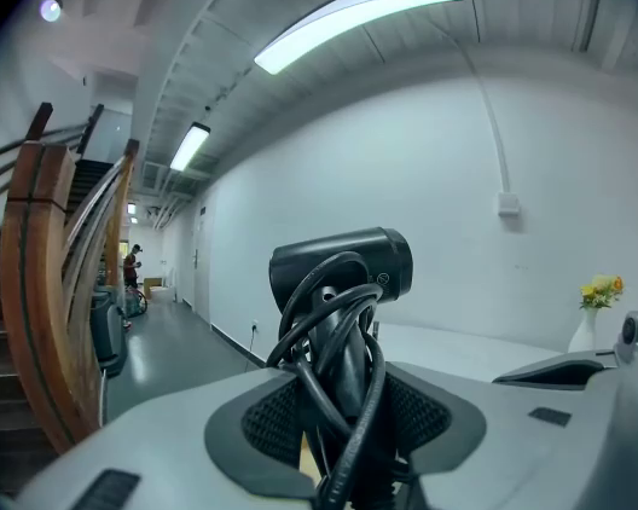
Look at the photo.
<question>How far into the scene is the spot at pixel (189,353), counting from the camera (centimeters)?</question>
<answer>168.6cm</answer>
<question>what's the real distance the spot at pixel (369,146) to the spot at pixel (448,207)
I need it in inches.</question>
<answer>25.1in</answer>
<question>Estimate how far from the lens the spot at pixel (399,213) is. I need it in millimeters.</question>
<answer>902mm</answer>
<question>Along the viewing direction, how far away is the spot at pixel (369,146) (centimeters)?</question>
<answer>106.1cm</answer>
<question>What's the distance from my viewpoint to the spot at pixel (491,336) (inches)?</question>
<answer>21.2in</answer>
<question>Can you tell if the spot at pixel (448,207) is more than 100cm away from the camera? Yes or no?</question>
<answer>no</answer>
